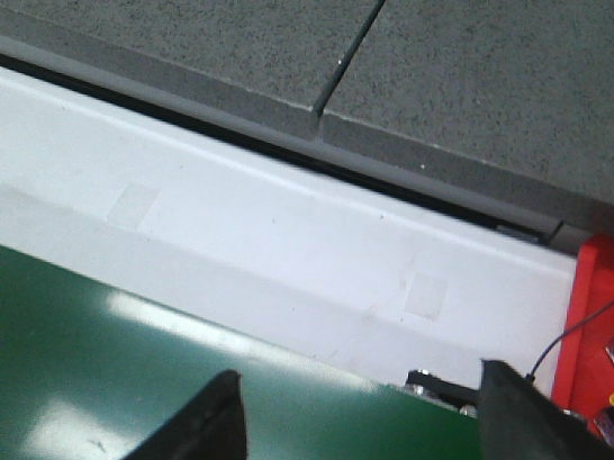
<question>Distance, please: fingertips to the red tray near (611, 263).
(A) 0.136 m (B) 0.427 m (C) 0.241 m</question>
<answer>(B) 0.427 m</answer>
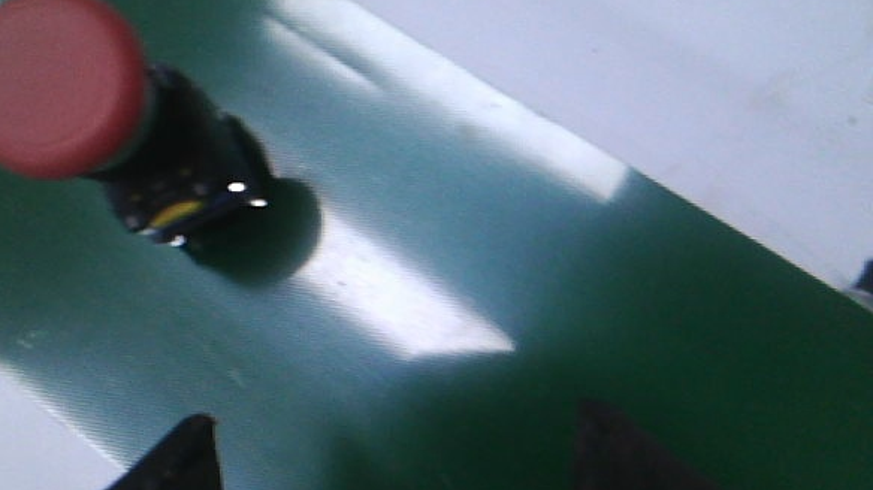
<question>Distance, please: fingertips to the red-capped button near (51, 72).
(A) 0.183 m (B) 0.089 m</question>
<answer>(B) 0.089 m</answer>
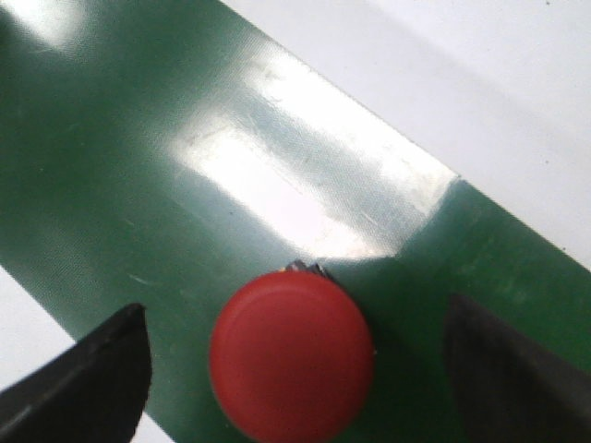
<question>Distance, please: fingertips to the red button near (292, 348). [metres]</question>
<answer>0.006 m</answer>
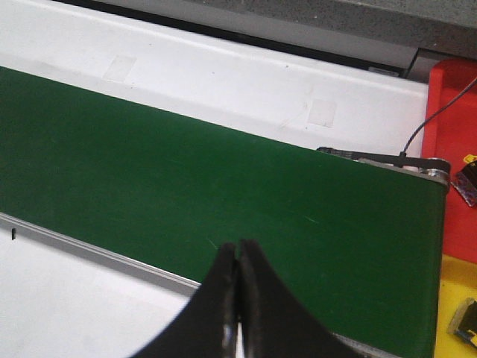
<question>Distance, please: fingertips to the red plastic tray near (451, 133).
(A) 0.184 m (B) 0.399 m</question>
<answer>(B) 0.399 m</answer>
